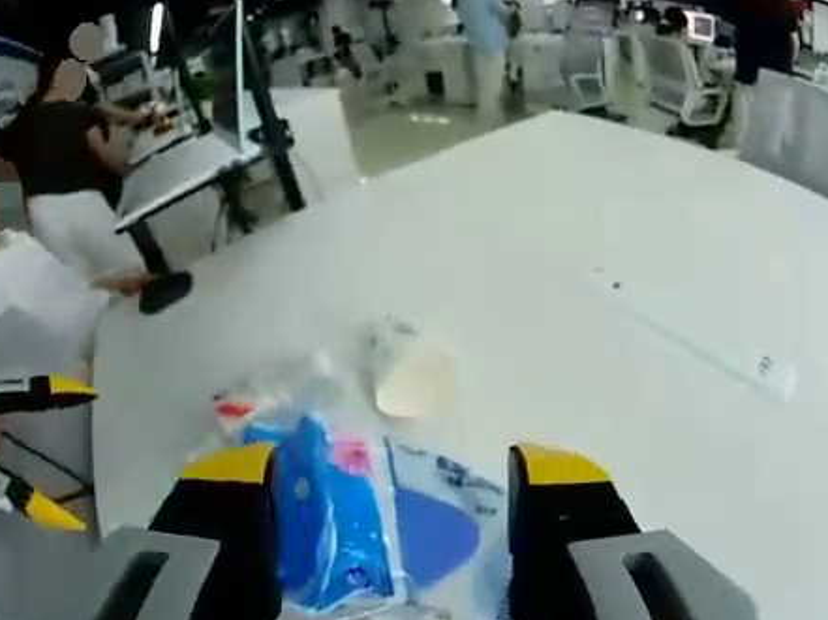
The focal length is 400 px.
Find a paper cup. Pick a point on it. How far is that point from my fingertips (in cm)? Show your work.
Where the fingertips would meet: at (419, 432), depth ≈ 12.8 cm
Paper cup: at (412, 367), depth ≈ 30.0 cm
Forward = object depth − fingertip depth = 30.0 − 12.8 = 17.2 cm
Right of the fingertips ≈ 0.8 cm
Down from the fingertips ≈ 1.9 cm
Total distance = √(forward² + right² + down²) = √(17.2² + 0.8² + 1.9²) = 17.3 cm
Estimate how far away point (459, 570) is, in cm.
19.6
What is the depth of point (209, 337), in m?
0.466
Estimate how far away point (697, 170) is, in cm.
57.5
